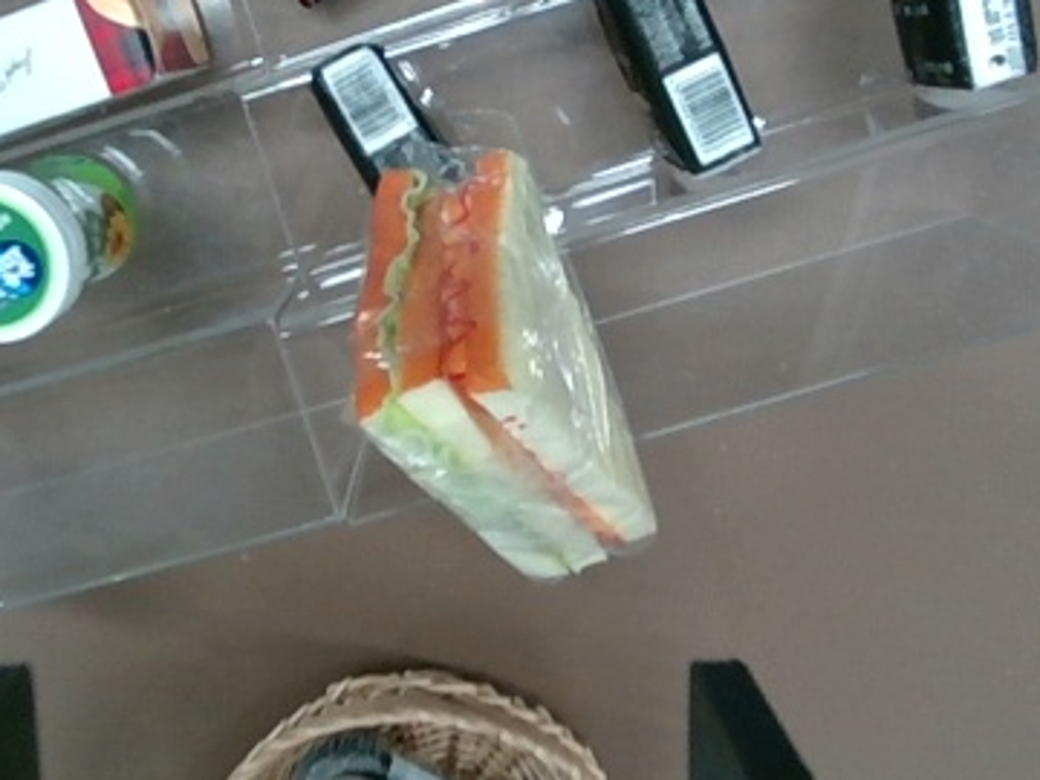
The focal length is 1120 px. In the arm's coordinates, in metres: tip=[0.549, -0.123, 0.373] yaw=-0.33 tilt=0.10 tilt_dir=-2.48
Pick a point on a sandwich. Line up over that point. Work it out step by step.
Sandwich: pixel (492, 362)
Spot straight below the gripper: (431, 407)
Gap right in the image ≈ 0.015 m
Gap up in the image ≈ 0.012 m
Image right, in the arm's axes = (cos(yaw), sin(yaw)) = (cos(-0.33), sin(-0.33)) = (0.946, -0.324)
Image up, in the arm's axes = (-sin(yaw), cos(yaw)) = (0.324, 0.946)
Move = gap right · image right + gap up · image up = 0.015 · (0.946, -0.324) + 0.012 · (0.324, 0.946) = (0.018, 0.006) m
Goal = tip + move = (0.549, -0.123) + (0.018, 0.006) = (0.567, -0.117) m
Length of the move = √(0.018² + 0.006²) = 0.019 m
Lined up before the move (within 0.02 m)? 0.019 < 0.02, so yes
